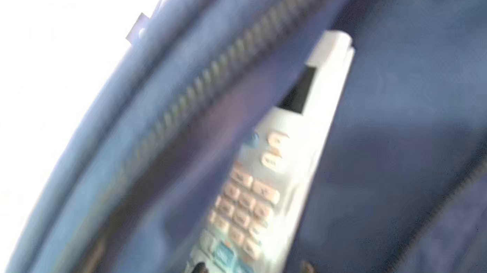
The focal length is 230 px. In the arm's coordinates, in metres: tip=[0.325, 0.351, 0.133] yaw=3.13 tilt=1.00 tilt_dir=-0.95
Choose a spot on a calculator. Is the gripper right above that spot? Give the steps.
Calculator: pixel (252, 220)
Spot straight below the gripper: (271, 251)
Error right in the image: about -0.006 m
Error up in the image: about 0.013 m
Image right, in the arm's axes = (cos(yaw), sin(yaw)) = (cos(3.13), sin(3.13)) = (-1.000, 0.012)
Image up, in the arm's axes = (-sin(yaw), cos(yaw)) = (-0.012, -1.000)
Move = error right * image right + error up * image up = -0.006 * (-1.000, 0.012) + 0.013 * (-0.012, -1.000) = (0.006, -0.013) m
New position = tip + move = (0.325, 0.351) + (0.006, -0.013) = (0.331, 0.338) m
Length of the move = sqrt(0.006^2 + (-0.013)^2) = 0.014 m
Lined up (within 0.02 m)? 0.014 < 0.02, so yes
